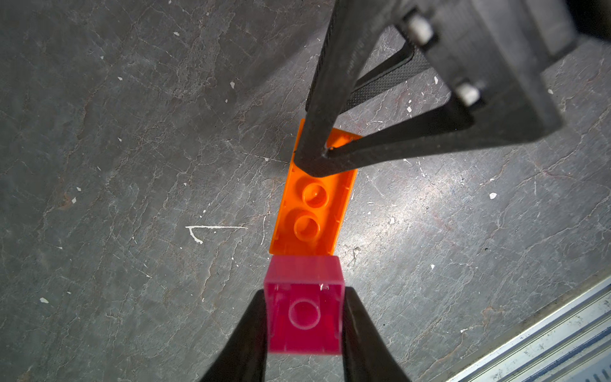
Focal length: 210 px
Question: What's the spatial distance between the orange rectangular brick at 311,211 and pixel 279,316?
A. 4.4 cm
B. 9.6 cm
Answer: A

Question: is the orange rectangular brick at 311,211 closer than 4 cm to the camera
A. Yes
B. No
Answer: B

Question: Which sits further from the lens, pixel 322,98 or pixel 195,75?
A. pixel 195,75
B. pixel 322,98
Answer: A

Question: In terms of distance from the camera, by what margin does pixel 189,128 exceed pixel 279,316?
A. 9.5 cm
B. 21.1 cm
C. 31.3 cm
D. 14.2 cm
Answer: D

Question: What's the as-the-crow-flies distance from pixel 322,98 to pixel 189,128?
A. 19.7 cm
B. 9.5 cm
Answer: A

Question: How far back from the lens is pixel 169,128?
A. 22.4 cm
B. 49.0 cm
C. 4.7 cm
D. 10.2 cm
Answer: A

